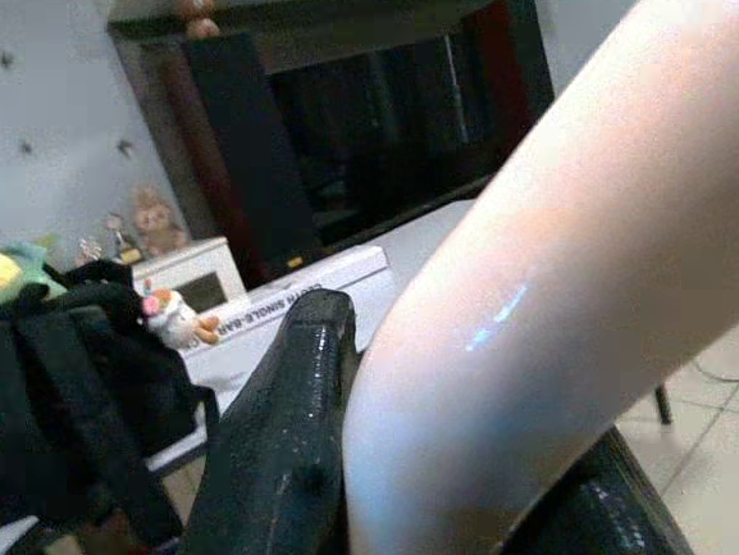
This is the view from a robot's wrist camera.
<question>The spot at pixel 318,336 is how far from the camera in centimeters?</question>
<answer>7.4 cm</answer>
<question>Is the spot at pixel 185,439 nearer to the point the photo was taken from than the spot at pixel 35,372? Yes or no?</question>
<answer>no</answer>
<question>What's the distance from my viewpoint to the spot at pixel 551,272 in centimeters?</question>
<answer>6.3 cm</answer>
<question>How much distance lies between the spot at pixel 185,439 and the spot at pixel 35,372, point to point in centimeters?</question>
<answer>21.6 cm</answer>
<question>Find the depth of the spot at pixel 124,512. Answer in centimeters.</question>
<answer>57.7 cm</answer>
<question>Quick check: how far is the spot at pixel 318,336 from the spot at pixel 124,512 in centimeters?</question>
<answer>62.3 cm</answer>
